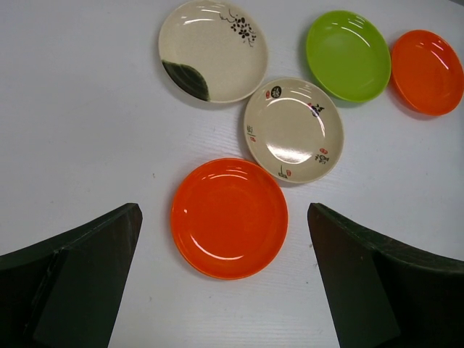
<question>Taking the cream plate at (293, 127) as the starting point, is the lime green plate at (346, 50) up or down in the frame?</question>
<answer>up</answer>
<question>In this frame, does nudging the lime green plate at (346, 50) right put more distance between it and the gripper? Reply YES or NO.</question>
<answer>YES.</answer>
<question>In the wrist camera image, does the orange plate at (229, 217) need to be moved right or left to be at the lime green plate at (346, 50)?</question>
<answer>right</answer>
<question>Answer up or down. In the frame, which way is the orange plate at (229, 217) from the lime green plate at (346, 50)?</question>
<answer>down</answer>
